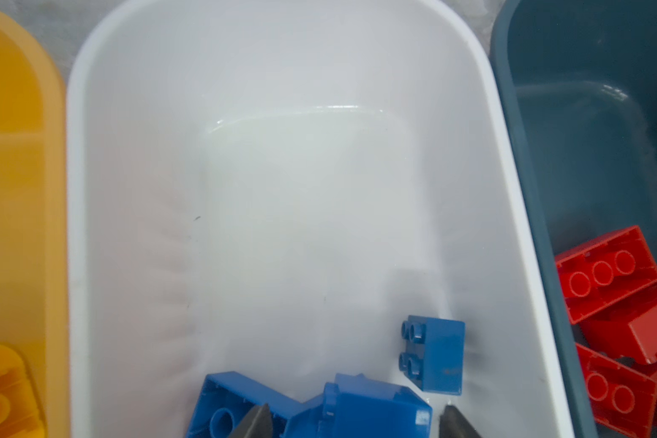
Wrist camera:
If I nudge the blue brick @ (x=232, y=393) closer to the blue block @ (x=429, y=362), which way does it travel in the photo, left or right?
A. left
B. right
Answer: B.
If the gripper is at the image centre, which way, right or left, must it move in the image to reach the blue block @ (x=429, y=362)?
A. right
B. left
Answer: A.
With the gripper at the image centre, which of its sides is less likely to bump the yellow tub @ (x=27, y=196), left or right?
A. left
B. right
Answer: B.
